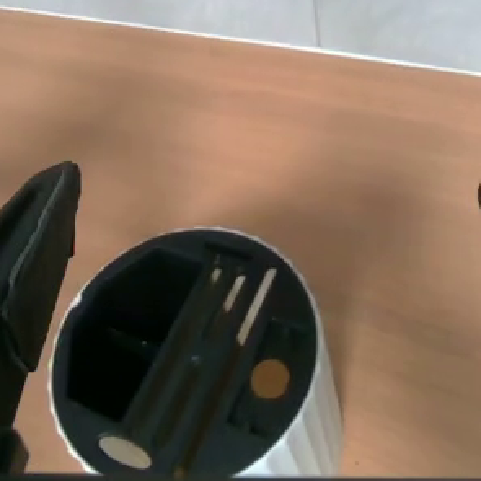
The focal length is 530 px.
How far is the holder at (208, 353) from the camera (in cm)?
28.5
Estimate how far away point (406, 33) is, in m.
0.636
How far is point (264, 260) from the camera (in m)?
0.310
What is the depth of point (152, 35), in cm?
83.3
